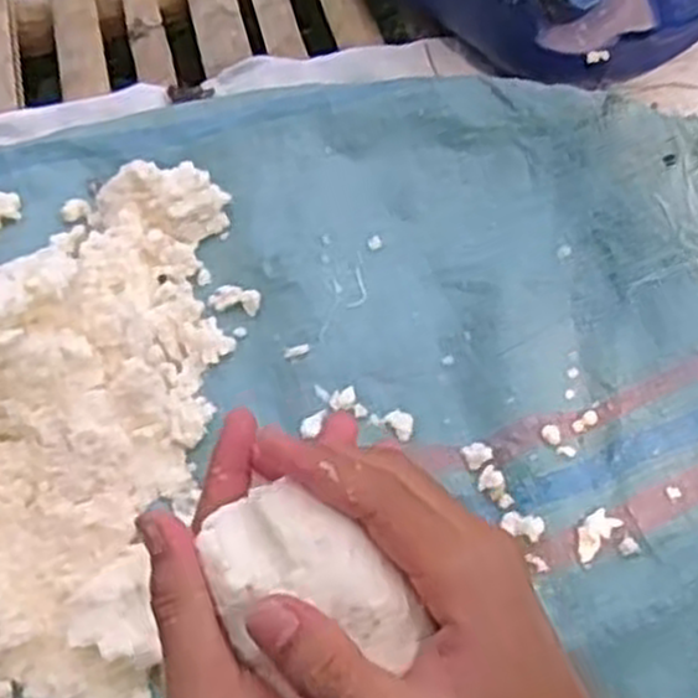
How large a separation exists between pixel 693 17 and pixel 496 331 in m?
0.30

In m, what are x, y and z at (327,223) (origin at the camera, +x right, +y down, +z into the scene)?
(-0.016, -0.094, 0.749)

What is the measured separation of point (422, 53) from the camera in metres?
0.85

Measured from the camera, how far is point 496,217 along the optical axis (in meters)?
0.74

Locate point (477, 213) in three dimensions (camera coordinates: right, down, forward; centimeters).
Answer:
(9.8, -10.3, 74.8)

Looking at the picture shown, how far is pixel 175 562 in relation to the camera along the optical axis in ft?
1.13

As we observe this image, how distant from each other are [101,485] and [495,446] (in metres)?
0.25

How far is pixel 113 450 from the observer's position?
2.142 ft

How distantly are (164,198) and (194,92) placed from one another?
15.3 cm

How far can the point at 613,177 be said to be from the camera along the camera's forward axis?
71.8 centimetres

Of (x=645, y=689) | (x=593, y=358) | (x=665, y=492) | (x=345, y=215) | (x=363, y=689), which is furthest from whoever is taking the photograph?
(x=345, y=215)

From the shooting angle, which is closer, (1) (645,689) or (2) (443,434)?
(1) (645,689)

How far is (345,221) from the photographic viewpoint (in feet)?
2.47

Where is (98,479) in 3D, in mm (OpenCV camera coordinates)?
(-157, 81, 647)

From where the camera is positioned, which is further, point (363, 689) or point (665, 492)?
point (665, 492)

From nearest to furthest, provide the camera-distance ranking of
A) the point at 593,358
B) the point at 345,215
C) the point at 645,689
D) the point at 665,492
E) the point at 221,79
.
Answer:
the point at 645,689 → the point at 665,492 → the point at 593,358 → the point at 345,215 → the point at 221,79

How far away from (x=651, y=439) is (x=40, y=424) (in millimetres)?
386

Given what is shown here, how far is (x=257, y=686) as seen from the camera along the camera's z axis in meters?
0.34

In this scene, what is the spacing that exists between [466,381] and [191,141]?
0.30m

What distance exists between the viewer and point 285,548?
0.34 meters

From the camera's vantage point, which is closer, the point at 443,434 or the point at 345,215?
the point at 443,434

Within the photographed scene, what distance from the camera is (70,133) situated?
0.82 metres

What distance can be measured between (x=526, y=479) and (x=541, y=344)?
3.99 inches
